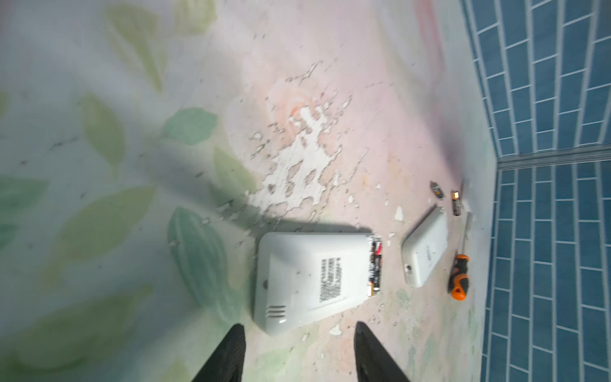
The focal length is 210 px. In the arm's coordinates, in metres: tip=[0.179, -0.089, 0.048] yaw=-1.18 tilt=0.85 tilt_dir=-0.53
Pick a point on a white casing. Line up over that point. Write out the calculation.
White casing: pixel (291, 253)
Where the gripper would land: (255, 308)
Offset right in the picture ≈ 0.016 m
Offset up in the picture ≈ 0.027 m
Picture right, in the arm's axes = (cos(yaw), sin(yaw)) = (cos(-1.18), sin(-1.18)) = (0.381, -0.925)
Picture up, in the arm's axes = (-sin(yaw), cos(yaw)) = (0.925, 0.381)
Move = offset right × picture right + offset up × picture up = 0.016 × (0.381, -0.925) + 0.027 × (0.925, 0.381) = (0.031, -0.005) m
Target = tip + move = (0.179, -0.089) + (0.031, -0.005) = (0.210, -0.094) m
Length of the move = √(0.031² + (-0.005)²) = 0.031 m
Already lined up (within 0.02 m)? 0.031 ≥ 0.02, so no
